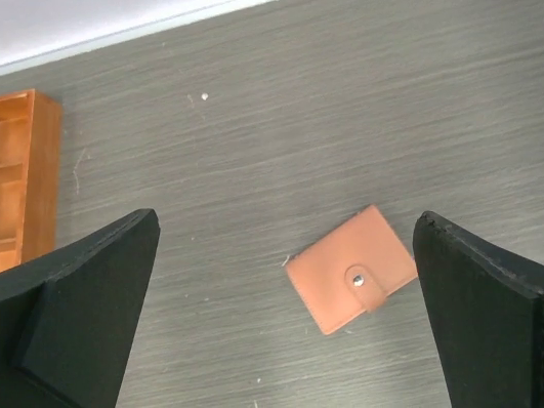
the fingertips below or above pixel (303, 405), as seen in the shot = above
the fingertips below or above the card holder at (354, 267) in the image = above
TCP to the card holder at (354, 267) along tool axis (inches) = 4.2
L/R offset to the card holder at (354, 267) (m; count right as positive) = +0.062
